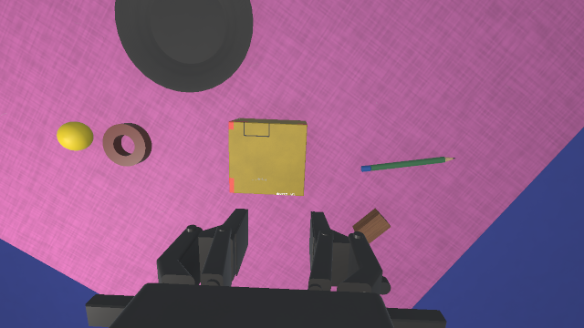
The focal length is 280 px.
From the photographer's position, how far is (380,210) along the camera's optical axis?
44.6cm

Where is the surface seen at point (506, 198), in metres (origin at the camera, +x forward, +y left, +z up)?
(0.437, -0.340, -0.054)

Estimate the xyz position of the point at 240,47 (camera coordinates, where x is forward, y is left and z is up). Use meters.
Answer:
(0.380, 0.071, 0.160)

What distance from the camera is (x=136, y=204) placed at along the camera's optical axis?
453 millimetres

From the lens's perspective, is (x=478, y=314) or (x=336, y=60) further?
(x=478, y=314)

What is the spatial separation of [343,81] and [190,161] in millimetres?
264

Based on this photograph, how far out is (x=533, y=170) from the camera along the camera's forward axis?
0.426 metres

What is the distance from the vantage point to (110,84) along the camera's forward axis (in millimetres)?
410

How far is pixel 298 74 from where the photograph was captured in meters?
0.401

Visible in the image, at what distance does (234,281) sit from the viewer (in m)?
0.482

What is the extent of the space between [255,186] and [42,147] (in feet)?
1.159

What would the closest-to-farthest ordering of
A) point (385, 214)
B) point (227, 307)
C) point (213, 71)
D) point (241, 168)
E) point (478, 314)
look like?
point (227, 307)
point (241, 168)
point (213, 71)
point (385, 214)
point (478, 314)

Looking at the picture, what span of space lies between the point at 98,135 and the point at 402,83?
1.533ft

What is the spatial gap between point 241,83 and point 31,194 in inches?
15.50

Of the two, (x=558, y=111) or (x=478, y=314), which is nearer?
(x=558, y=111)

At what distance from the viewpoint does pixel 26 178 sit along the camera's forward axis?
446 millimetres

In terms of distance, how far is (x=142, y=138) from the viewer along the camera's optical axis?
40.8cm
